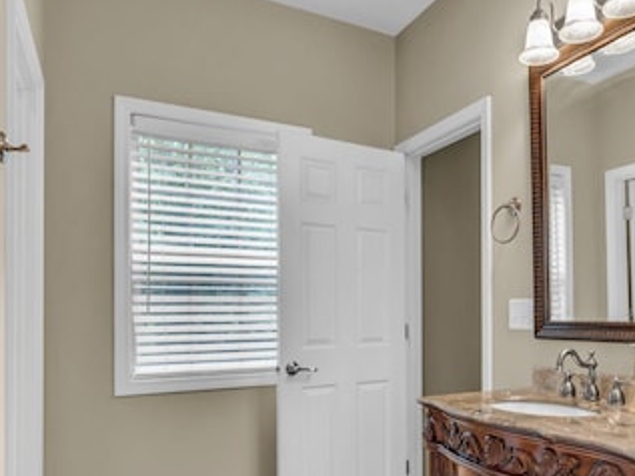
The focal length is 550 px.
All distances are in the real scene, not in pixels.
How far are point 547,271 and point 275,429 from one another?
1.64m

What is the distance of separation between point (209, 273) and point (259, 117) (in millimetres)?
841

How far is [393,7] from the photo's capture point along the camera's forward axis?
303 centimetres

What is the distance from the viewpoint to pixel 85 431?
8.29 feet

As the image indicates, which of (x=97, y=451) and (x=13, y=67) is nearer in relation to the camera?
(x=13, y=67)

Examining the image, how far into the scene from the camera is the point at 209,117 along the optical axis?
2878 mm

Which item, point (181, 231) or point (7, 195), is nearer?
point (7, 195)

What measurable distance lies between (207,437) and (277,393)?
40cm

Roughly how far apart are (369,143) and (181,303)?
1355 millimetres

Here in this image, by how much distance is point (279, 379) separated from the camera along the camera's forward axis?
264cm

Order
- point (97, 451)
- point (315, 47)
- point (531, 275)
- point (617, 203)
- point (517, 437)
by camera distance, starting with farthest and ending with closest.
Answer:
point (315, 47) → point (97, 451) → point (531, 275) → point (617, 203) → point (517, 437)

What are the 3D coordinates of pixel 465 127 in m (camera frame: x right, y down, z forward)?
(0.72, -0.52, 2.60)

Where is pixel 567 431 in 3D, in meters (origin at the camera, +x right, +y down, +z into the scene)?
(0.59, 0.46, 1.17)

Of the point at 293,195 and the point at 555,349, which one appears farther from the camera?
the point at 293,195

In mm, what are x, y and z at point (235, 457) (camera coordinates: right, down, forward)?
(-402, 1106, 2730)

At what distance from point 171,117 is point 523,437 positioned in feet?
7.27

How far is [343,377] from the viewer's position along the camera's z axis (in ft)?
9.11

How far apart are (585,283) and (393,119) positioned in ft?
5.77

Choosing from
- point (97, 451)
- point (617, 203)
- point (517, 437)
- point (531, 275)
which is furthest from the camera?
point (97, 451)

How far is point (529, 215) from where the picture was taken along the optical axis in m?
2.09

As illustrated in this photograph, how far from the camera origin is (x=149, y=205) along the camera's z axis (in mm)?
2769

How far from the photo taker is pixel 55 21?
2732 millimetres

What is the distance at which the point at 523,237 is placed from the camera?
2117 mm
